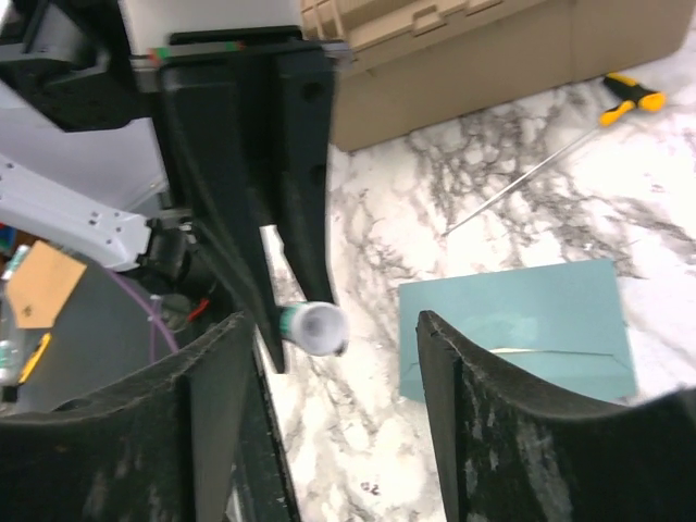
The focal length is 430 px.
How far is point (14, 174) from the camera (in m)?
0.415
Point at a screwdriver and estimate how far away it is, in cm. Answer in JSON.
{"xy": [624, 87], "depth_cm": 45.0}
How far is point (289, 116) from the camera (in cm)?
15.5
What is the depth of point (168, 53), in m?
0.138
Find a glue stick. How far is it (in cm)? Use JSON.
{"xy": [315, 325], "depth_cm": 15.5}
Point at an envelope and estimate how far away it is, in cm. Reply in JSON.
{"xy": [551, 320], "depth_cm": 41.9}
